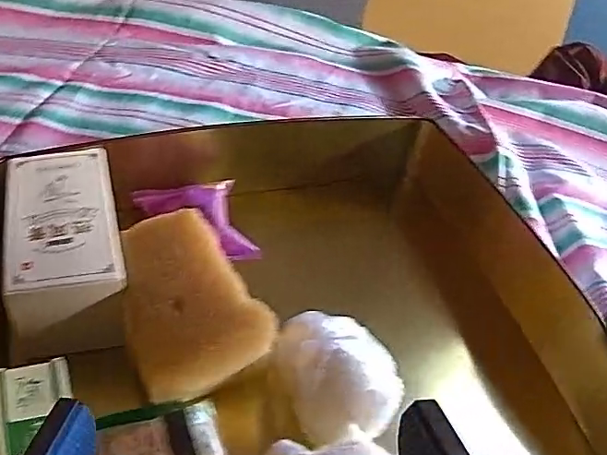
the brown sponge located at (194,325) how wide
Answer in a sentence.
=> The estimated width of the brown sponge located at (194,325) is 53 millimetres.
